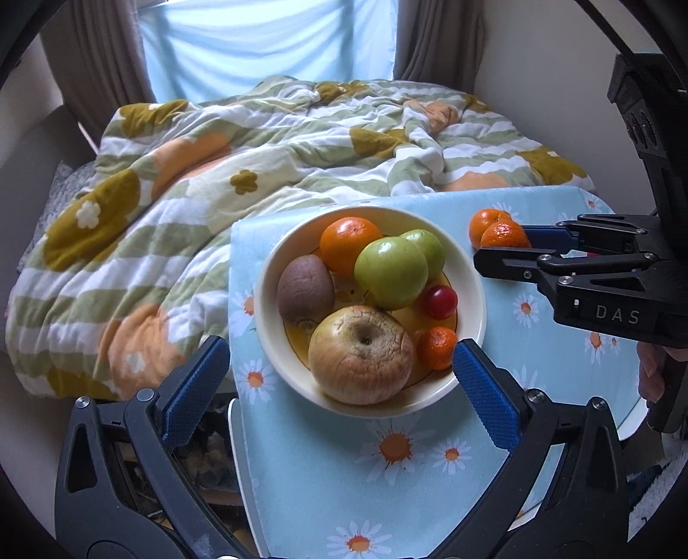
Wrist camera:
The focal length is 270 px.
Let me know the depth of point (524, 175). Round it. The camera is 0.59 m from point (524, 175).
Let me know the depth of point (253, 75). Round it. The camera is 1.06 m from point (253, 75).
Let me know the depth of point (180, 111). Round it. The camera is 0.61 m from point (180, 111).
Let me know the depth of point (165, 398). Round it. The camera is 0.06 m from point (165, 398).
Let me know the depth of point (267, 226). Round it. The camera is 0.30 m from point (267, 226).
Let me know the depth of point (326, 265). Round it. The camera is 0.23 m from point (326, 265).
